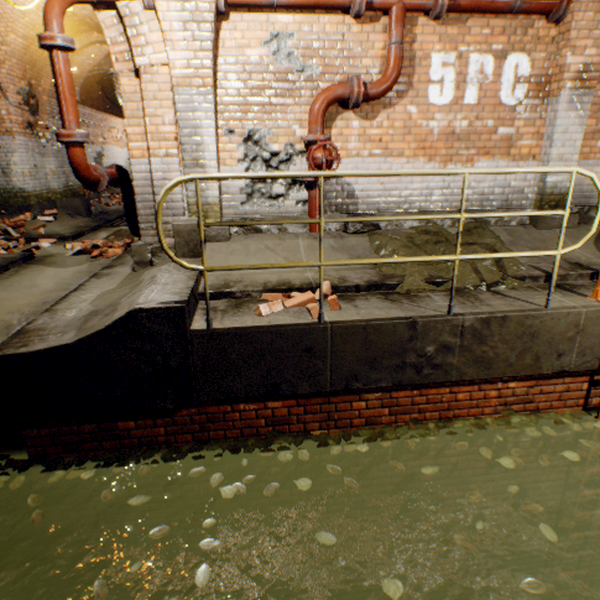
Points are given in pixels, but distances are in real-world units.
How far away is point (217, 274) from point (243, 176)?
5.82 ft

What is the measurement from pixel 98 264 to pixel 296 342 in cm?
472

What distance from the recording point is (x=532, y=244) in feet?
18.1

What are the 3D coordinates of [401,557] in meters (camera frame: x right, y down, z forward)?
(1.19, 3.03, 4.77)

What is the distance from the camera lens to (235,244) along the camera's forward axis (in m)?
5.20

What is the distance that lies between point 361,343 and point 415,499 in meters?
2.12

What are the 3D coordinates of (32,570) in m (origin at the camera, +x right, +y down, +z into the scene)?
(-2.93, 2.96, 4.36)

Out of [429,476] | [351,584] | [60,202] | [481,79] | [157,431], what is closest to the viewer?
[157,431]

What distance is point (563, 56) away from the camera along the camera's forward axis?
5.11 meters

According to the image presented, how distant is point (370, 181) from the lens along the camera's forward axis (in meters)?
5.49

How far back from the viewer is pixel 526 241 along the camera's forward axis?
219 inches

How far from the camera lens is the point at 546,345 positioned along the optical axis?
397 cm

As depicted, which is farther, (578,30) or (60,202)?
(60,202)

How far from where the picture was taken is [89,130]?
13554 mm

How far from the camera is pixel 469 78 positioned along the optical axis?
5.23 meters

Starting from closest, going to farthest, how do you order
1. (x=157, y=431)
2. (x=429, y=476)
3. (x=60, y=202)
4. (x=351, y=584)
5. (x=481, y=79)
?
(x=157, y=431) < (x=429, y=476) < (x=351, y=584) < (x=481, y=79) < (x=60, y=202)

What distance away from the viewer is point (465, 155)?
5556 millimetres

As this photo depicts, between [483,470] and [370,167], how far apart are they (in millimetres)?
3989

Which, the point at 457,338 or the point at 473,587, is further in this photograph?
the point at 473,587

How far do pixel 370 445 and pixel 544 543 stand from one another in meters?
2.86

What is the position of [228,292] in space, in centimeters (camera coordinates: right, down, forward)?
(-77, -9, 424)

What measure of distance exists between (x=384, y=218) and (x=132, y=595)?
4825mm

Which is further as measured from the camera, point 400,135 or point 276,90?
point 400,135
